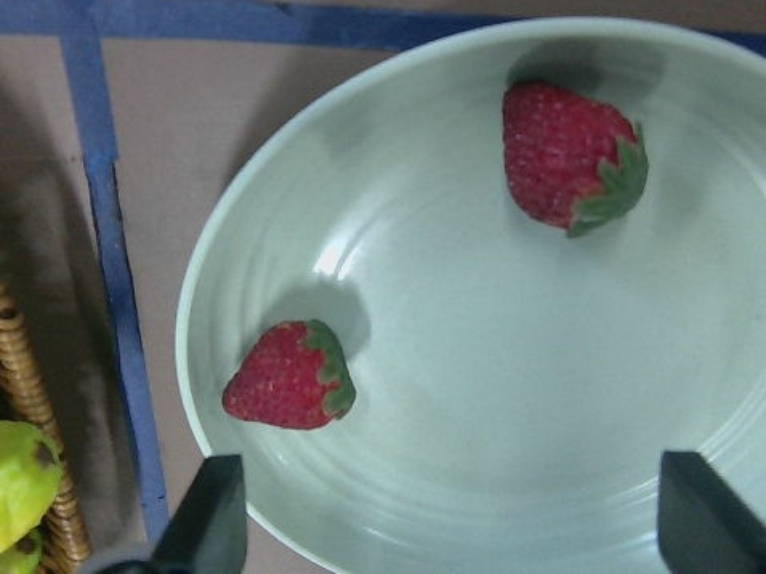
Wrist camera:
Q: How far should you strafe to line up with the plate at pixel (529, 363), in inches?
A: right by 1.1
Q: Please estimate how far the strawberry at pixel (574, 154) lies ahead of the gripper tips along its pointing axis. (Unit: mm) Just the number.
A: 21
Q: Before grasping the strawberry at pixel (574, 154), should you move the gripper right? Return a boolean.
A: True
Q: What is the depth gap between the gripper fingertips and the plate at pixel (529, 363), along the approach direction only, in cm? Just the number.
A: 6.9
